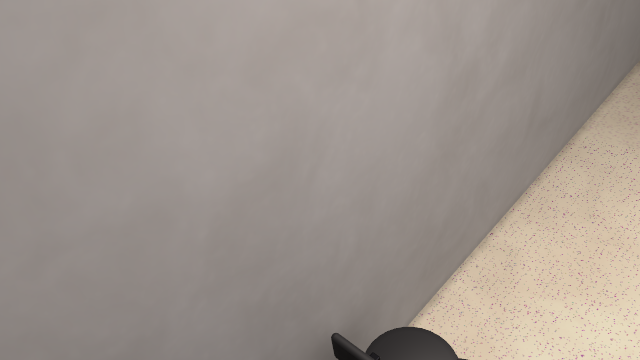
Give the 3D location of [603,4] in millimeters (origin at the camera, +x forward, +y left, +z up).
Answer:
(3156, -1589, 984)

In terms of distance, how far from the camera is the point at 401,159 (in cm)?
212.3

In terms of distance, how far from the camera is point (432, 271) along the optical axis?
2.856 m

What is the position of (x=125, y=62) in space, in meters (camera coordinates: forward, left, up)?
(1.107, 0.382, 0.231)

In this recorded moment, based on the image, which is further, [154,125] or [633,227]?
[633,227]

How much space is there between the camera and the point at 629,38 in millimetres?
3871

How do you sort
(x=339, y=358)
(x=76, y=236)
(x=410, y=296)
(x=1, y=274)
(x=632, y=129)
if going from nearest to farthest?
(x=1, y=274) → (x=76, y=236) → (x=339, y=358) → (x=410, y=296) → (x=632, y=129)

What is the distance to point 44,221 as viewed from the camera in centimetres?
111.7

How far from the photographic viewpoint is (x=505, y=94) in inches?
103.31

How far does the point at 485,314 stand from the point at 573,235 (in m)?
0.764

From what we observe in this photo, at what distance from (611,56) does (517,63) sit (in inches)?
61.09

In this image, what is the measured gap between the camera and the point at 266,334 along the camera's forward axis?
1912 mm

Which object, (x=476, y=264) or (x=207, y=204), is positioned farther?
(x=476, y=264)

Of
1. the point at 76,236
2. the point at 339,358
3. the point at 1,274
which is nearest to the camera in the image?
the point at 1,274

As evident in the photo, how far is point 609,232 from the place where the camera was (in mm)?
3193

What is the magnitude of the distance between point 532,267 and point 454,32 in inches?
63.31

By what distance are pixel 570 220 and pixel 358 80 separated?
214.3 cm

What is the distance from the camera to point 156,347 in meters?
1.519

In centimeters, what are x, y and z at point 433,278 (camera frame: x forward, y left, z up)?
(290.8, -58.6, -50.9)

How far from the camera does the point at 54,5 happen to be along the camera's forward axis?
96.4cm

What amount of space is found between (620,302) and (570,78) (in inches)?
50.17

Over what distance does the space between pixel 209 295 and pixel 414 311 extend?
156.5cm
